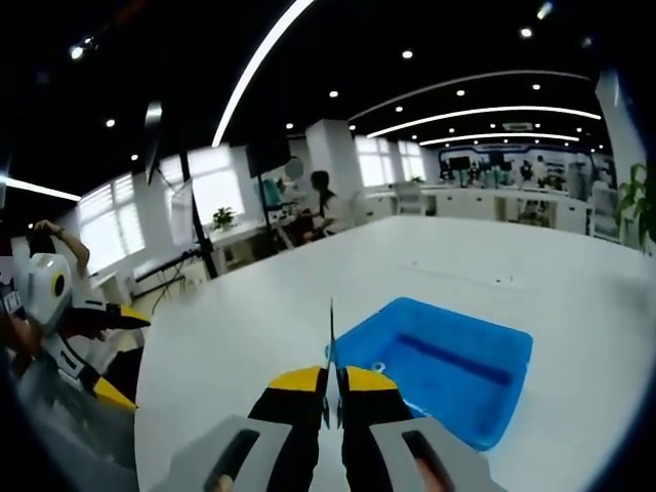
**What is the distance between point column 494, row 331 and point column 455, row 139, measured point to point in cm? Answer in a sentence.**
A straight line from point column 494, row 331 to point column 455, row 139 would be 644 centimeters long.

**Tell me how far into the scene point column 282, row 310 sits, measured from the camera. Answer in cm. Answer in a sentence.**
The z-distance from the camera to point column 282, row 310 is 38 centimeters.

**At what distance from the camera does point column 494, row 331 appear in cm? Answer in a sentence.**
Point column 494, row 331 sits 16 centimeters from the camera.

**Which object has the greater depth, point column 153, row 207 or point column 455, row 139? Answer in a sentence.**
Between point column 153, row 207 and point column 455, row 139, the object deeper in the scene is point column 455, row 139.

